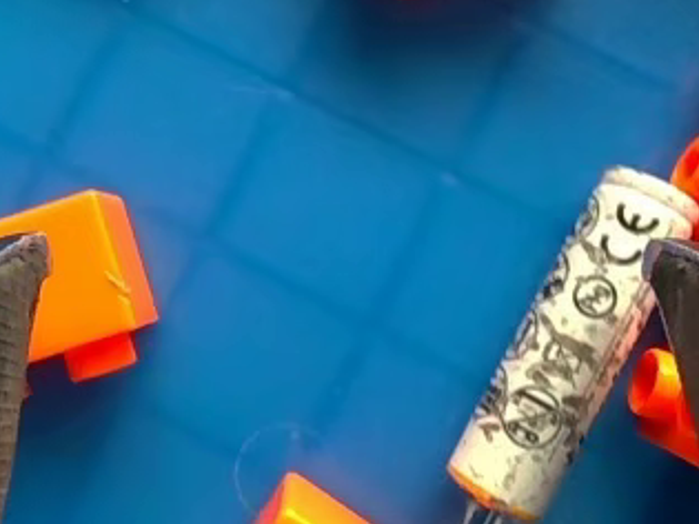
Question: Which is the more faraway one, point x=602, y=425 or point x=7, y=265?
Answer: point x=602, y=425

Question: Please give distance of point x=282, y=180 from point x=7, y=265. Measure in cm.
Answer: about 5.3 cm

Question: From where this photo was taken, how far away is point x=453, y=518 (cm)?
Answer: about 13.6 cm

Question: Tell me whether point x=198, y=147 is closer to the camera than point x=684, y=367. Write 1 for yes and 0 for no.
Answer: 0

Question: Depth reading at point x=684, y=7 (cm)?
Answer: about 13.7 cm

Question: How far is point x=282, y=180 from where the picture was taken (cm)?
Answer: about 13.5 cm

